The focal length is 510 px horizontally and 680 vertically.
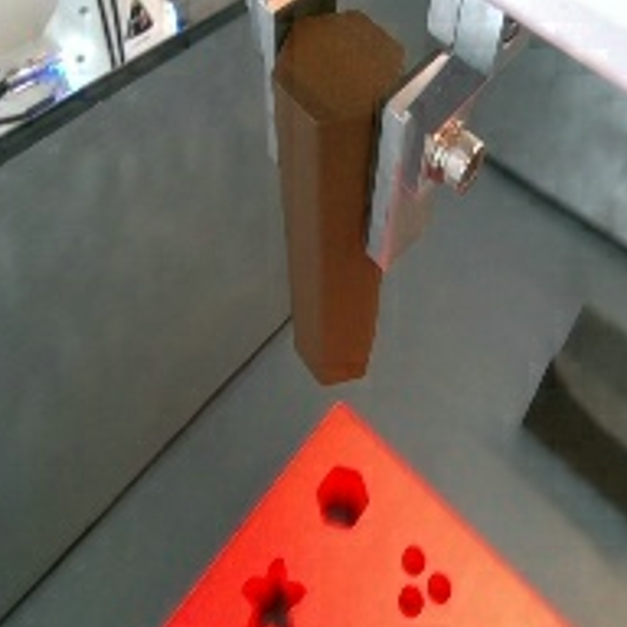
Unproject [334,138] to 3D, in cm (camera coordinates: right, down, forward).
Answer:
(0.5, -3.1, 12.0)

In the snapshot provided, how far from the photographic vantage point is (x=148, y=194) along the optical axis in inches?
16.61

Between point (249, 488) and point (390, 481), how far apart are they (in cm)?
11.9

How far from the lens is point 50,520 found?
1.249 ft

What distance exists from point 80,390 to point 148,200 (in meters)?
0.126

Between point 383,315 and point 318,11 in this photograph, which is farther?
point 383,315

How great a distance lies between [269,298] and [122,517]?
7.42 inches

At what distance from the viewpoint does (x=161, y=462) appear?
0.429m

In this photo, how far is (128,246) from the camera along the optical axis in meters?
0.413

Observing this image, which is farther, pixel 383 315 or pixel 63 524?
pixel 383 315

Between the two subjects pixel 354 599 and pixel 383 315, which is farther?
pixel 383 315

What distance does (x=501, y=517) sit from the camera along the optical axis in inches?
16.19

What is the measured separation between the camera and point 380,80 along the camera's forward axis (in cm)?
12.4

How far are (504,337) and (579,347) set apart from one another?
6.6 cm

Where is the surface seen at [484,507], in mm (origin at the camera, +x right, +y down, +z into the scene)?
(138, 117, 415)

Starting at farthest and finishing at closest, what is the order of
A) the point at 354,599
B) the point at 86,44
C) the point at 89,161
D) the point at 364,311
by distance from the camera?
the point at 86,44 → the point at 89,161 → the point at 354,599 → the point at 364,311

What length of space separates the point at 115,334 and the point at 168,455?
8.8 cm

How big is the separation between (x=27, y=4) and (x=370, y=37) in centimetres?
81.2

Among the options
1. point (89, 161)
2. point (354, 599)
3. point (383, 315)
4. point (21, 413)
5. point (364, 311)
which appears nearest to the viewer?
point (364, 311)

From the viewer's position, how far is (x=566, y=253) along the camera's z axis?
557 mm

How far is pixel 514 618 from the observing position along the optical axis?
0.326m

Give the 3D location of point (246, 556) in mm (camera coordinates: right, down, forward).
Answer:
(-44, 121, 343)

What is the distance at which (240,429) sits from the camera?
1.460 feet
